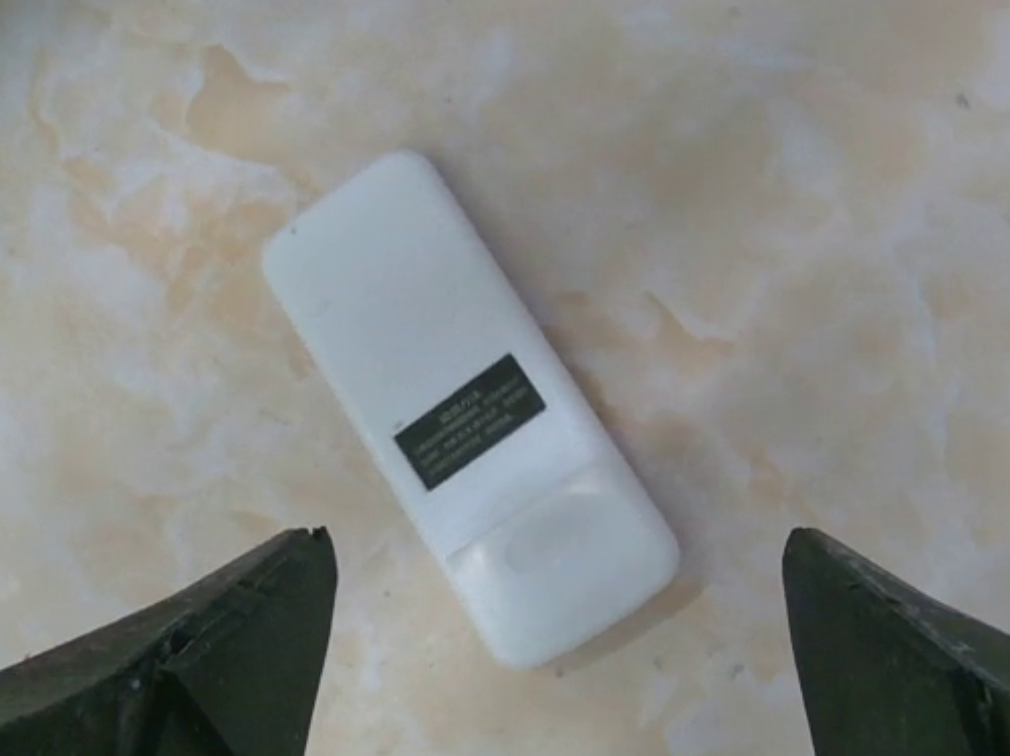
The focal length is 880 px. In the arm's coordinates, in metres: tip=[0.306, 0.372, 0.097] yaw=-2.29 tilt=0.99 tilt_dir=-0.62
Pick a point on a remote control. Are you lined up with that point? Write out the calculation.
Remote control: at (466, 406)
Going straight down, the gripper lands at: (593, 546)
Offset right in the picture ≈ -0.032 m
Offset up in the picture ≈ 0.035 m
Picture right, in the arm's axes = (cos(yaw), sin(yaw)) = (cos(-2.29), sin(-2.29)) = (-0.659, -0.752)
Picture up, in the arm's axes = (-sin(yaw), cos(yaw)) = (0.752, -0.659)
Move = offset right × picture right + offset up × picture up = -0.032 × (-0.659, -0.752) + 0.035 × (0.752, -0.659) = (0.047, 0.001) m
New position = tip + move = (0.306, 0.372) + (0.047, 0.001) = (0.353, 0.373) m
Distance to move = √(0.047² + 0.001²) = 0.047 m
Lined up (within 0.02 m)? 0.047 ≥ 0.02, so no
